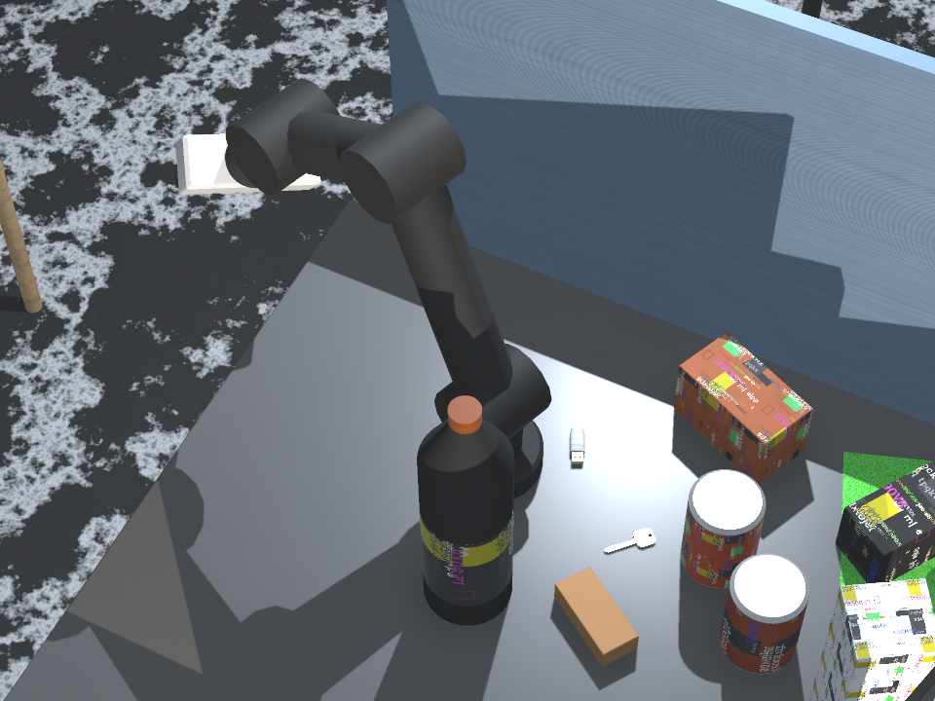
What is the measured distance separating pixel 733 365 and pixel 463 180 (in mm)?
477

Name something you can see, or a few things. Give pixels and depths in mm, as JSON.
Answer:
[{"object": "block", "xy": [596, 616], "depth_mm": 2014}, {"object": "key", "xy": [638, 539], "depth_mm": 2091}]

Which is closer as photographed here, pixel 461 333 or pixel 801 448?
pixel 461 333

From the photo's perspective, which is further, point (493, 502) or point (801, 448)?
point (801, 448)

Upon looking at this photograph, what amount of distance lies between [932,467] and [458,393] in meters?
0.475

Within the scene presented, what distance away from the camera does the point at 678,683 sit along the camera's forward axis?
2.000 meters

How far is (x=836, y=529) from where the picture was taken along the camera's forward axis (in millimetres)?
2099

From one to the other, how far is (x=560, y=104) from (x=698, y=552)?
0.537m

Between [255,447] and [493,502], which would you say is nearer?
[493,502]

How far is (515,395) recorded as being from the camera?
6.646 ft

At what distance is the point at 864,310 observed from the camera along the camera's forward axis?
2.286 m

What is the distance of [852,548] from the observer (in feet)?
6.748

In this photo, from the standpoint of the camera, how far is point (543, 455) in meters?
2.154

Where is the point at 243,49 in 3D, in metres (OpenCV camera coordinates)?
(-0.406, -0.545, 3.774)

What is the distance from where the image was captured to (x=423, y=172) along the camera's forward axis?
1868 mm

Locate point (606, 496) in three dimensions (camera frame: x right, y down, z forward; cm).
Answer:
(14.1, 14.8, 212.5)

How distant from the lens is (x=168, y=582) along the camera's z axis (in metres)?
2.070

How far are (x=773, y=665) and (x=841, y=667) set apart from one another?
153 mm
